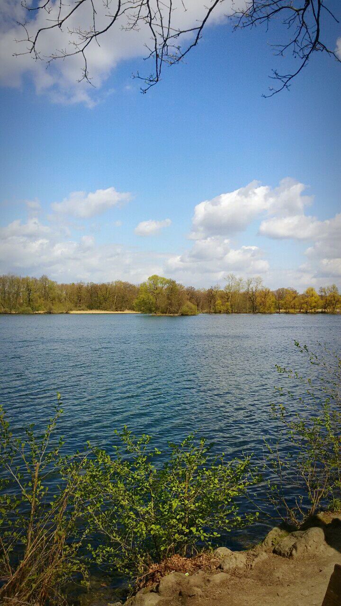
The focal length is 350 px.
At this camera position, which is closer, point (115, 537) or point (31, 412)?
point (115, 537)

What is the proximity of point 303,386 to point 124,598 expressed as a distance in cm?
2033

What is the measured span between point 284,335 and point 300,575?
56.0 metres

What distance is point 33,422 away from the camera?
1738 centimetres

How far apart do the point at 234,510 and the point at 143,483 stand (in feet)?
11.4

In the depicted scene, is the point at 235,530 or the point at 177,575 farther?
the point at 235,530

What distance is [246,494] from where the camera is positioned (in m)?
11.3

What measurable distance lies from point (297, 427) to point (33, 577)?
6947 mm

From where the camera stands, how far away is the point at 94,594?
7.30 meters

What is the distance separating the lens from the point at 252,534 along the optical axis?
9328mm

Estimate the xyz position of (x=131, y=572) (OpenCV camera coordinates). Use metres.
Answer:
(-0.78, 5.36, 7.03)

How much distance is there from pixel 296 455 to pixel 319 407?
715 cm

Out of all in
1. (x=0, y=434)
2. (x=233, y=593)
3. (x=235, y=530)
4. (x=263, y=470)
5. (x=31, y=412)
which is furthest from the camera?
(x=31, y=412)

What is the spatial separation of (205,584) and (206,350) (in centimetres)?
3742

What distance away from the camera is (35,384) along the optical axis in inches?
985

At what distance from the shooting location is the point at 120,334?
210 feet

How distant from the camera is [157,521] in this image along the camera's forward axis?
7.02 meters

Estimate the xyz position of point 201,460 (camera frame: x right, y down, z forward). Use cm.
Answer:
(70, 361, 810)

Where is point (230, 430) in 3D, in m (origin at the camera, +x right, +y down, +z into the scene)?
(2.84, 5.98, 16.59)

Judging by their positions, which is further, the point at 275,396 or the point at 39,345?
the point at 39,345

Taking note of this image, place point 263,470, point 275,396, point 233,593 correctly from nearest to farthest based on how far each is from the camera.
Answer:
1. point 233,593
2. point 263,470
3. point 275,396

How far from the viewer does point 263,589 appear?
5.92 metres

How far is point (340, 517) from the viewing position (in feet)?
25.3
